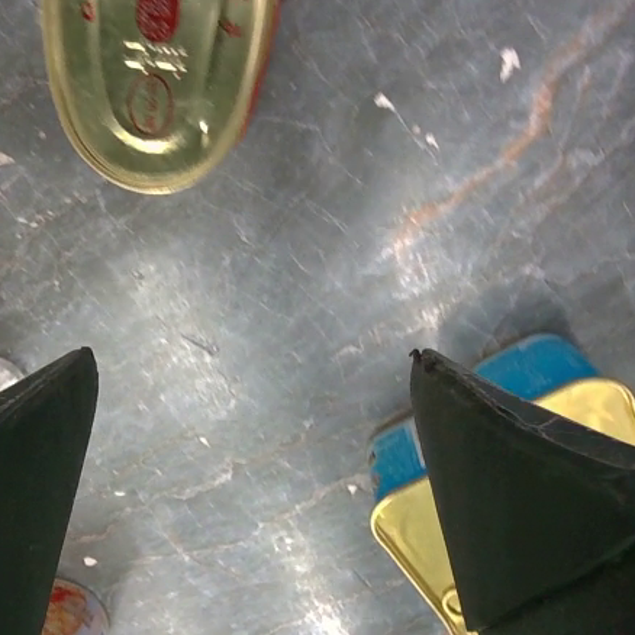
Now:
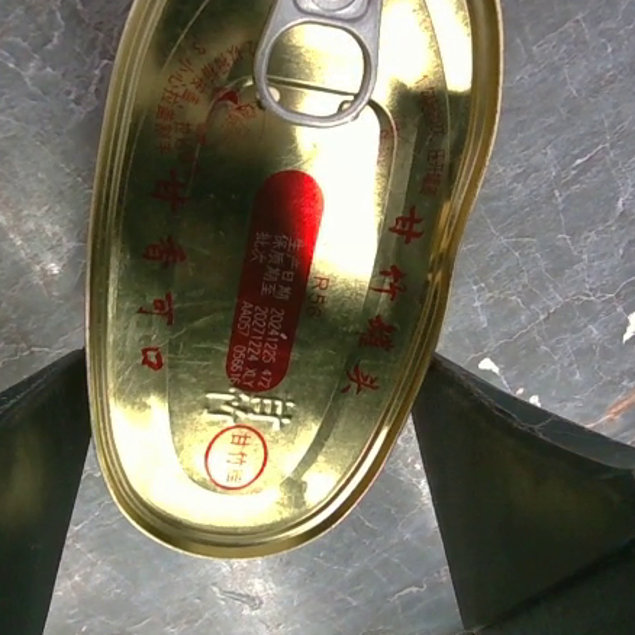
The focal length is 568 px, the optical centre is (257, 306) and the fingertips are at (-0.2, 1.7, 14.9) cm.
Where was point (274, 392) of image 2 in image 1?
[171, 42]
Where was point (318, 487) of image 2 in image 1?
[210, 132]
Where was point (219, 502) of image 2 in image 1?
[142, 147]
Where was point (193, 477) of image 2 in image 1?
[121, 123]
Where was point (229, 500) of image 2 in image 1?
[149, 145]
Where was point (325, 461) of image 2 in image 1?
[213, 107]
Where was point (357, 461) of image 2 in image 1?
[236, 105]
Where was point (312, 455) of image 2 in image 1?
[204, 102]
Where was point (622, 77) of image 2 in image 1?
out of view
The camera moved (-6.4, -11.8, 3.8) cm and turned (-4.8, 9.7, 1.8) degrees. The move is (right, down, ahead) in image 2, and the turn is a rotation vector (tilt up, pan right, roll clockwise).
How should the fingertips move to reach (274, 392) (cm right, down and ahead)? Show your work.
In image 1: (171, 42)
Lens distortion: small
With the camera's turn undone = (171, 42) rotated by (4.8, -9.7, -1.8) degrees = (53, -27)
Parallax in y = -27 - 392 = -419 px
Pixels from centre = -27 - 306 = -333 px
Depth = (focal length * move down - pixels from centre * move ahead) / parallax = (568 * (-11.8) - (-333) * 3.8) / (-419) = (-6702.4 - (-1265.4)) / (-419) = -5437 / (-419) = 13.0 cm
Right of the camera = (x - centre x) * depth / focal length = (274 - 257) * 13.0 / 568 = 0.4 cm
Down from the camera = (y - centre y) * depth / focal length = (392 - 306) * 13.0 / 568 = 2.0 cm
From the fingertips = (right, down, depth) - fingertips = (0.4, 2.0, 13.0) - (-0.2, 1.7, 14.9) = (0.6, 0.3, -1.9) cm
Would the fingertips close on that exact spot? maybe
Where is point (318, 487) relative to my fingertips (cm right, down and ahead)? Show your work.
In image 1: (210, 132)
Lens distortion: small
With the camera's turn undone = (210, 132) rotated by (4.8, -9.7, -1.8) degrees = (101, 75)
Parallax in y = 75 - 487 = -412 px
Pixels from centre = 75 - 306 = -231 px
Depth = (focal length * move down - pixels from centre * move ahead) / parallax = (568 * (-11.8) - (-231) * 3.8) / (-412) = (-6702.4 - (-877.8)) / (-412) = -5824.6 / (-412) = 14.1 cm
Right of the camera = (x - centre x) * depth / focal length = (318 - 257) * 14.1 / 568 = 1.5 cm
Down from the camera = (y - centre y) * depth / focal length = (487 - 306) * 14.1 / 568 = 4.5 cm
From the fingertips = (right, down, depth) - fingertips = (1.5, 4.5, 14.1) - (-0.2, 1.7, 14.9) = (1.7, 2.8, -0.8) cm
Would the fingertips close on that exact spot? maybe
